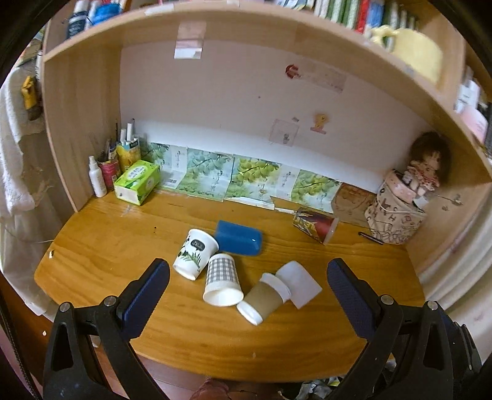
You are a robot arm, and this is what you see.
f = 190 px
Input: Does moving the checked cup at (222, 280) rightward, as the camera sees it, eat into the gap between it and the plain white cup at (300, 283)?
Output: yes
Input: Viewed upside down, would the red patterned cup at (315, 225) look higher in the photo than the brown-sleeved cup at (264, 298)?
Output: no
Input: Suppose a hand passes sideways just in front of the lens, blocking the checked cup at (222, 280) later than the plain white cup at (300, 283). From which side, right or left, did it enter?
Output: right
